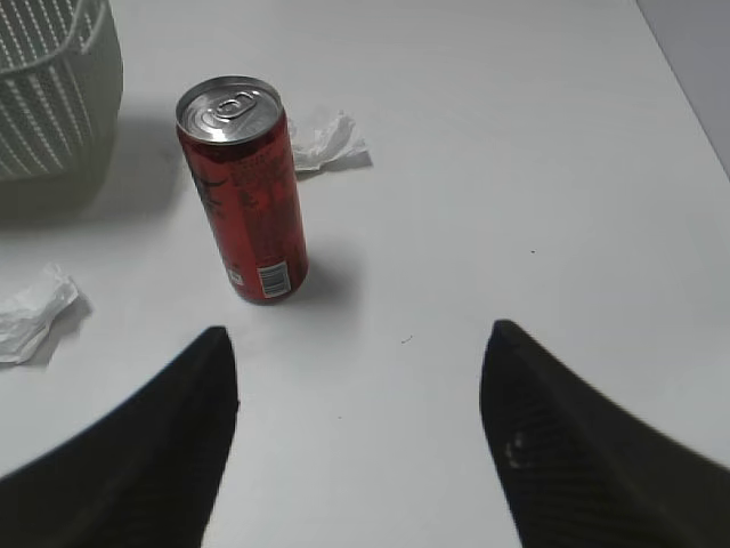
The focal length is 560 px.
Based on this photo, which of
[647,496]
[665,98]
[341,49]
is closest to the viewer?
[647,496]

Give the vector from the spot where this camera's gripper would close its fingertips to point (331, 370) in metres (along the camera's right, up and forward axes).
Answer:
(-0.021, -0.046, 0.222)

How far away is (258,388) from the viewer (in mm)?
337

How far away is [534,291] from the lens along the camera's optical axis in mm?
376

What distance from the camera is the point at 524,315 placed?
1.196ft

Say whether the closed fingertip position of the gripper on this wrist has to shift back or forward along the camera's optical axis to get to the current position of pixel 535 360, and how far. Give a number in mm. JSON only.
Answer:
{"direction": "back", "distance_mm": 20}

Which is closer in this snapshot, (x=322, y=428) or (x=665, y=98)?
(x=322, y=428)

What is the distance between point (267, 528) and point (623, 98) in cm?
44.4

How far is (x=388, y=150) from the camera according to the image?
464 mm

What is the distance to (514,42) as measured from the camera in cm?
55.5

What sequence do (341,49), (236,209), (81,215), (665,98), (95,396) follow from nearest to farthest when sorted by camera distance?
(236,209)
(95,396)
(81,215)
(665,98)
(341,49)

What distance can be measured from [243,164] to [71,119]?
0.18 meters

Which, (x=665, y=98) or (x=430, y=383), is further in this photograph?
(x=665, y=98)

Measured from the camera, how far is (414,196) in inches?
16.99

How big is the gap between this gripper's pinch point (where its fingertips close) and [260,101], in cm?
20.3

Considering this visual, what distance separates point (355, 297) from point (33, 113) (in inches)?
9.37

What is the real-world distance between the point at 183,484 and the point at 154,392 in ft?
0.05

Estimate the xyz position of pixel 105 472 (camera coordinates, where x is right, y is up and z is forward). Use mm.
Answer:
(-32, -27, 69)

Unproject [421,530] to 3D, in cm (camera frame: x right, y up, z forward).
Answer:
(2.7, -14.1, 28.7)

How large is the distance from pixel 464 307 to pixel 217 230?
165mm

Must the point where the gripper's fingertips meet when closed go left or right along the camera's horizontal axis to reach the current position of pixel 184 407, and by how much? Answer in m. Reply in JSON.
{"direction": "left", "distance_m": 0.027}

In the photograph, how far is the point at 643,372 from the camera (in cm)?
33.8

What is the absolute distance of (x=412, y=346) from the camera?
13.88 inches

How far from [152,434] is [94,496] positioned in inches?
0.58

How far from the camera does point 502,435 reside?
10.9 centimetres

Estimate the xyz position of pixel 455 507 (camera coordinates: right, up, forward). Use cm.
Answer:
(4.6, -13.2, 29.3)
